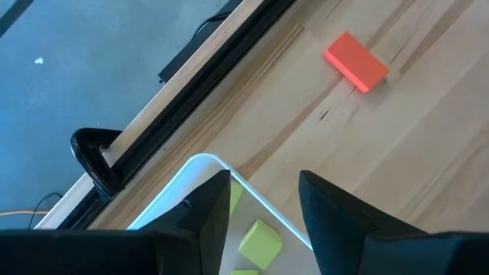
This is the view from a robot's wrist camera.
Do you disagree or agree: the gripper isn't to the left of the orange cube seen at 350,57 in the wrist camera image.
Disagree
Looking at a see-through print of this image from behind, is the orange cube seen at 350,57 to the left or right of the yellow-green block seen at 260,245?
Left
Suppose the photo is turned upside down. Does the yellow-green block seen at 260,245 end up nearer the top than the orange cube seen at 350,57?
Yes
